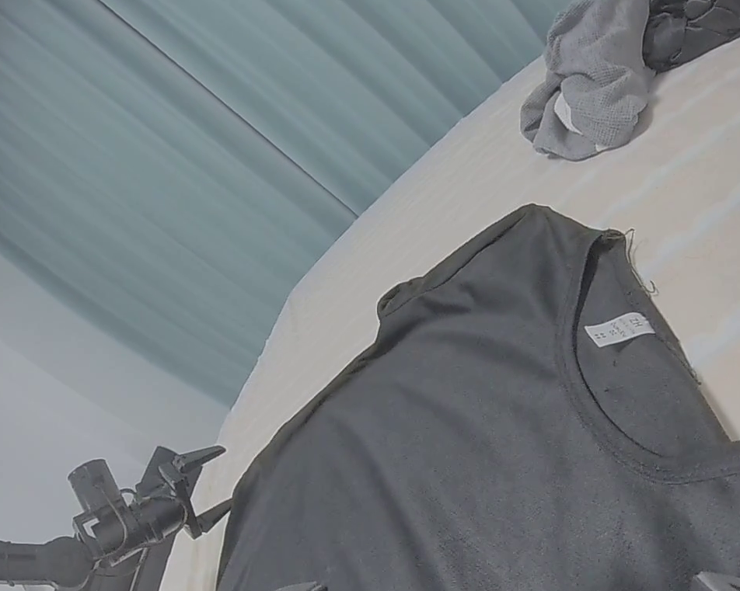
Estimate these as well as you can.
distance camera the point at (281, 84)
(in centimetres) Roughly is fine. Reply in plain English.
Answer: The point at (281, 84) sits 164 centimetres from the camera.
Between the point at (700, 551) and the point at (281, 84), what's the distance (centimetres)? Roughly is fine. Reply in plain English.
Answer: The distance separating the point at (700, 551) and the point at (281, 84) is roughly 188 centimetres.
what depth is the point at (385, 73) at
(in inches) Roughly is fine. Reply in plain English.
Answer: The point at (385, 73) is at a depth of 60 inches.
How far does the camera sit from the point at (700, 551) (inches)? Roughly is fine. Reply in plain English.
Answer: The estimated depth of the point at (700, 551) from the camera is 3 inches.
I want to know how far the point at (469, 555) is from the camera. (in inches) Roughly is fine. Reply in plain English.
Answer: The point at (469, 555) sits 7 inches from the camera.
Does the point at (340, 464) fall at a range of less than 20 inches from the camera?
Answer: Yes.
